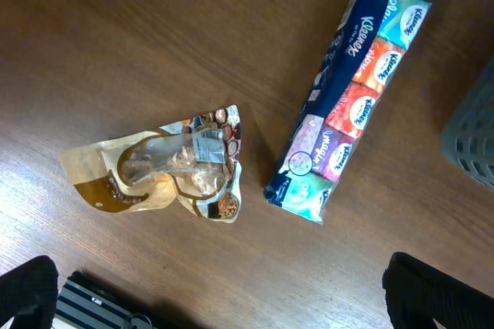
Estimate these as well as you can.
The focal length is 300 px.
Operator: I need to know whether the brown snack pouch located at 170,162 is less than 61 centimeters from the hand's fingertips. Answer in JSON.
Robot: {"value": true}
